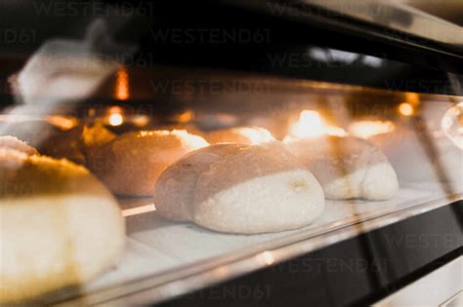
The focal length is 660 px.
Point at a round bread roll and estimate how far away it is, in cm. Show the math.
Location: (240, 190)
Edges: (156, 186), (322, 192)
Apparent span = √((322 − 156)² + (192 − 186)²) = 166 px
Actual span ≈ 18.0 cm
Distance from the camera = focal length × actual span ÷ apparent span = 660 × 18.0 ÷ 166 = 71.6 cm
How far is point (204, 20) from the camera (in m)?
0.516
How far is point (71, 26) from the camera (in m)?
0.524
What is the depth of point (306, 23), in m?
0.547
